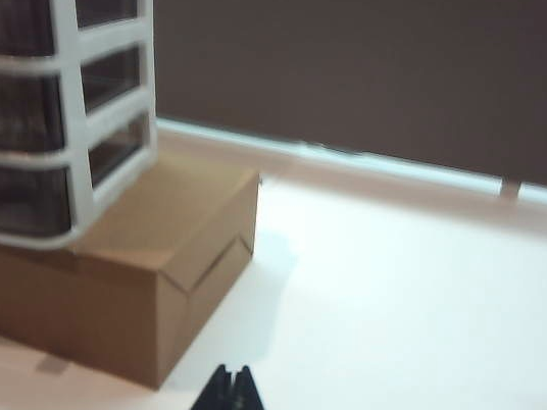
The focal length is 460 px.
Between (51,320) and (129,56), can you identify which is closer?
(51,320)

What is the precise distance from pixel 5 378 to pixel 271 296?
0.666ft

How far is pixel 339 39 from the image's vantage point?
24.35 inches

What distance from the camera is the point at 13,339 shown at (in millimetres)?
334

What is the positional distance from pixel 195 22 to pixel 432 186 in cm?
41.4

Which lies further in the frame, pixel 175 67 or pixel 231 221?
pixel 175 67

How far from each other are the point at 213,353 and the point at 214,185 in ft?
0.423

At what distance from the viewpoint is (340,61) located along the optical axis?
0.631 meters

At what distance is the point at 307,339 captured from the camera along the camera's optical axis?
0.363 m

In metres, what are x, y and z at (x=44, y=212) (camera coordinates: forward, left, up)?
(0.260, 0.127, -0.004)

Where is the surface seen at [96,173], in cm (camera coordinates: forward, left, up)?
(31.6, 12.0, 2.1)

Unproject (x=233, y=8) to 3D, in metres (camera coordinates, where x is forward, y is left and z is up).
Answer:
(0.645, 0.056, 0.272)

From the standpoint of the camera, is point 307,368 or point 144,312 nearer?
point 144,312

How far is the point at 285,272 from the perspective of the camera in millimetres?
439

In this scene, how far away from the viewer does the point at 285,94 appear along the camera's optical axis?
678 millimetres

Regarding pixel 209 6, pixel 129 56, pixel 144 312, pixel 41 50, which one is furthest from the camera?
pixel 209 6

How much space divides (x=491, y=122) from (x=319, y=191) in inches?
9.47

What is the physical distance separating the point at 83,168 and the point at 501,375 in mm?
327

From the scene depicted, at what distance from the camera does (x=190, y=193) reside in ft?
1.165

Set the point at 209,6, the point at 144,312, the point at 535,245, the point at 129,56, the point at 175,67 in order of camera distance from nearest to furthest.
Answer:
the point at 144,312
the point at 129,56
the point at 535,245
the point at 209,6
the point at 175,67

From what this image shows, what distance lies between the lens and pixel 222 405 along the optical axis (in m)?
0.088

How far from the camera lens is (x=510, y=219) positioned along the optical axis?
23.34 inches

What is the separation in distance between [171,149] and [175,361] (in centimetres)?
42.2
